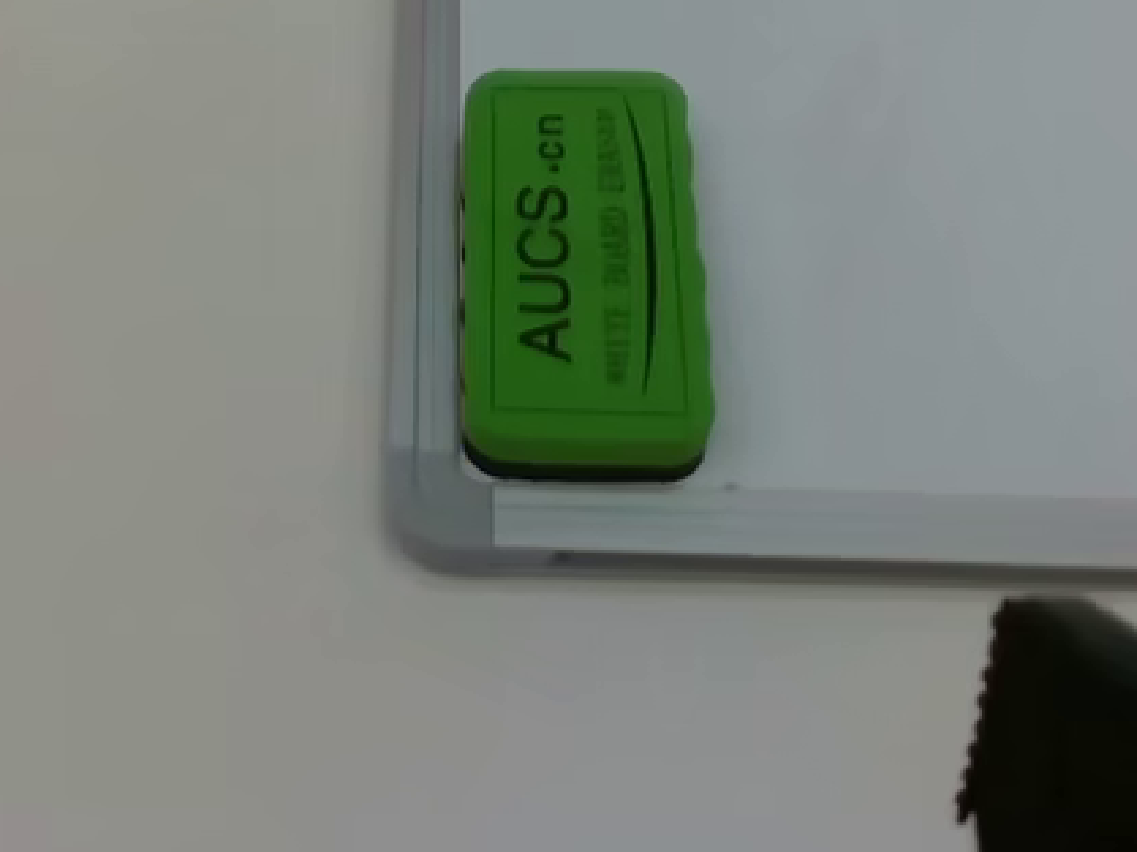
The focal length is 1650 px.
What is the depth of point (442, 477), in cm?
39.2
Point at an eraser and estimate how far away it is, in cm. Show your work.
Position in the image: (586, 273)
Edges: (463, 276), (703, 276)
Size in pixels = 703 - 463 = 240 px
Actual size ~ 5.7 cm
Depth = focal length * actual size / size in pixels = 1650 * 5.7 / 240 = 39.2 cm
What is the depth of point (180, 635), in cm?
37.5
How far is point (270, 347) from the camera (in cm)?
41.5
